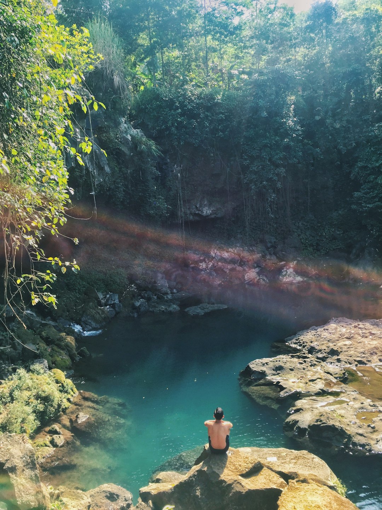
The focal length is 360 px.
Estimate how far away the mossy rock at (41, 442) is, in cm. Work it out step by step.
Edges: (32, 445), (50, 443)
True size ~ 32.9 cm
Size in pixels = sqrt((50 - 32)**2 + (445 - 443)**2) = 18 px
Distance = focal length * true size / size in pixels = 360 * 32.9 / 18 = 658.0 cm
